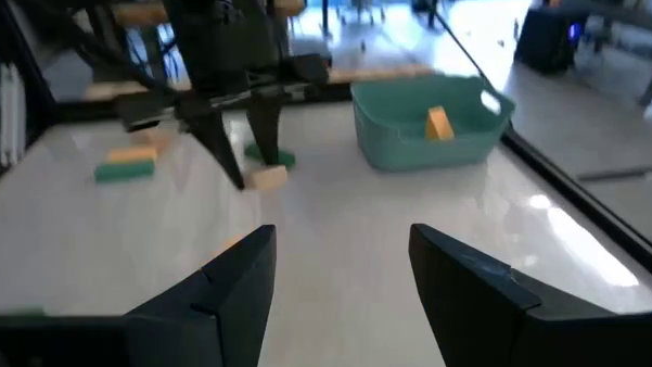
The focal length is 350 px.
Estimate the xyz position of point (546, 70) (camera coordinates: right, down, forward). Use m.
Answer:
(1.879, -0.968, 3.027)

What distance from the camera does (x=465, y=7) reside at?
14.427 ft

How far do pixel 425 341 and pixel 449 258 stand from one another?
0.234 metres

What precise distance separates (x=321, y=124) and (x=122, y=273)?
363 millimetres

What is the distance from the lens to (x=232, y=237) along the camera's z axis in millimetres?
378

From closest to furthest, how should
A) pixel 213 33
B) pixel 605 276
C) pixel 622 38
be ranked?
pixel 213 33, pixel 605 276, pixel 622 38

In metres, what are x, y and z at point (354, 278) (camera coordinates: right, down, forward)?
(0.026, 0.090, 0.335)

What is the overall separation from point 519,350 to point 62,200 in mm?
512

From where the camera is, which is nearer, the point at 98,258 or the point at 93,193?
the point at 98,258

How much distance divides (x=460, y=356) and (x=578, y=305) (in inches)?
1.14

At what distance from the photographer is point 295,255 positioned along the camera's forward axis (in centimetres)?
35.7

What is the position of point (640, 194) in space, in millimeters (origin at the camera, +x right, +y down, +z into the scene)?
(1556, 56, 1766)

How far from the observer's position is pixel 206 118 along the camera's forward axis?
0.285 metres

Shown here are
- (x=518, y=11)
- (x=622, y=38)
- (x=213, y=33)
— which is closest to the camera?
(x=213, y=33)

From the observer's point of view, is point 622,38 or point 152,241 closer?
point 152,241

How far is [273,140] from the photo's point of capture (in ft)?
1.039

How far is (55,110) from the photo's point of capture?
57.7 centimetres

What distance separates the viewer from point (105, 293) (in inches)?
12.52

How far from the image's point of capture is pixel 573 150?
2.098 metres

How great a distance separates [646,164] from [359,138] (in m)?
2.278

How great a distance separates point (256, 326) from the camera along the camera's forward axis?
3.14 inches

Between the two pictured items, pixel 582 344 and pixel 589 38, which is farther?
pixel 589 38

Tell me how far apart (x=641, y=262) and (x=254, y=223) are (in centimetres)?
39.4
